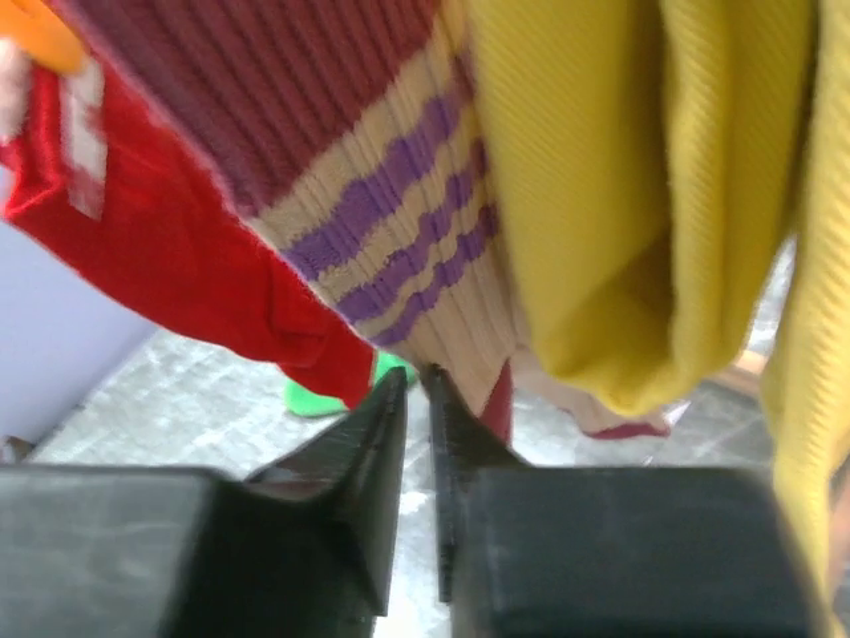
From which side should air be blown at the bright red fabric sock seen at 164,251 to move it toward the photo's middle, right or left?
left
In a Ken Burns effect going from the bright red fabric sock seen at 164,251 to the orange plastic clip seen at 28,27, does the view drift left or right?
left
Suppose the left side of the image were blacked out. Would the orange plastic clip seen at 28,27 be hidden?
yes
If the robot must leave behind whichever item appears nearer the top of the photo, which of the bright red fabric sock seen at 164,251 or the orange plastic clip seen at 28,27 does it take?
the bright red fabric sock
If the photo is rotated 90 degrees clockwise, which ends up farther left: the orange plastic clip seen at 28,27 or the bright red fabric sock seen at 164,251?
the bright red fabric sock
